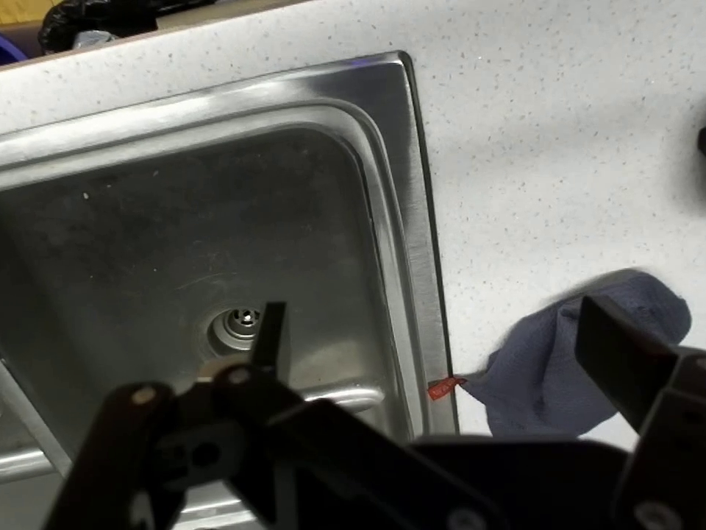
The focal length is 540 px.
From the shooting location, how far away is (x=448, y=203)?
44.2 centimetres

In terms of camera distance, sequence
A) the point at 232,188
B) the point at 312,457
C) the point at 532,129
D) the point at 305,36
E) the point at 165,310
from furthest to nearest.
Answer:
the point at 165,310 → the point at 232,188 → the point at 532,129 → the point at 305,36 → the point at 312,457

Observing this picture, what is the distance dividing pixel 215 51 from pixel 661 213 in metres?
0.386

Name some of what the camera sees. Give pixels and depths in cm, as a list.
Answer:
- blue-gray cloth (540,372): 52.3 cm

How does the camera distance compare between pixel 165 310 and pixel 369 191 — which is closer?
pixel 369 191

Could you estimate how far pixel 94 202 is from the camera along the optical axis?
1.777ft

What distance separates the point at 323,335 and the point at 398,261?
0.233 m

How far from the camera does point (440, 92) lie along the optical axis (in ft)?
1.291

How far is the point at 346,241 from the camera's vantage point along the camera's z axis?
1.954 ft

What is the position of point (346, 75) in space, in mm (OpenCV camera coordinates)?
(-5, -133, 376)

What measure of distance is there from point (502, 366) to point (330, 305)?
8.45 inches

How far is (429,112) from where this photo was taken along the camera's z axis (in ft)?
1.314

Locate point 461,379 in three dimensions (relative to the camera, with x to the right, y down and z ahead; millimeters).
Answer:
(108, 114, 540)

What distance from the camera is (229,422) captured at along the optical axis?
106 millimetres

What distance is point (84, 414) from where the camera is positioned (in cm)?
59.5

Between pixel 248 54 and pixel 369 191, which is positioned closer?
pixel 248 54

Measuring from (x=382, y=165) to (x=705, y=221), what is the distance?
29.0 cm

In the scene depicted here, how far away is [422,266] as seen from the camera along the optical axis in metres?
0.467
